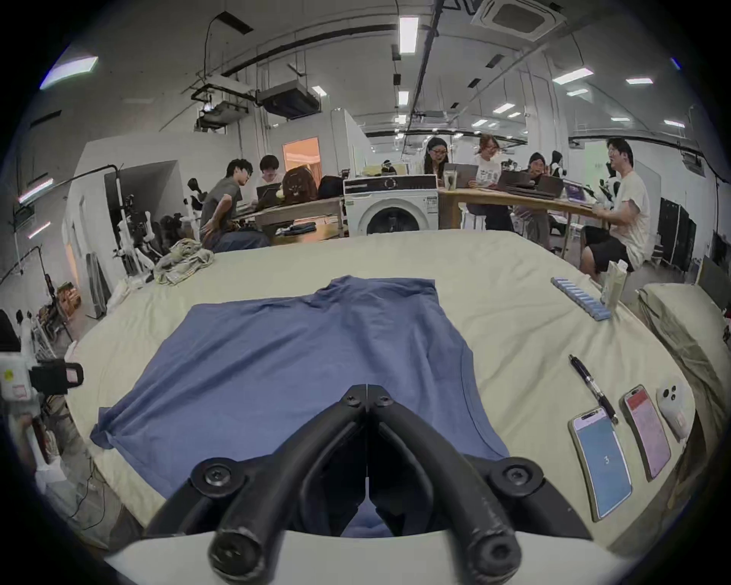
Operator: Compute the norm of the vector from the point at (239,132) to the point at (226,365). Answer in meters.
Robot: 6.958 m.
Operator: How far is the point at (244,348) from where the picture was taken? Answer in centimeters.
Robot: 33.9 cm.
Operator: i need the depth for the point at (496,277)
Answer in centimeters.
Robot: 49.8 cm.
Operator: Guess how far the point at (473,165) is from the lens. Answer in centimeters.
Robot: 134.6 cm.
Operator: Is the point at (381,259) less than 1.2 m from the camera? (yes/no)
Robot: Yes.
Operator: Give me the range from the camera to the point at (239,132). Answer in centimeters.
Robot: 430.8 cm.
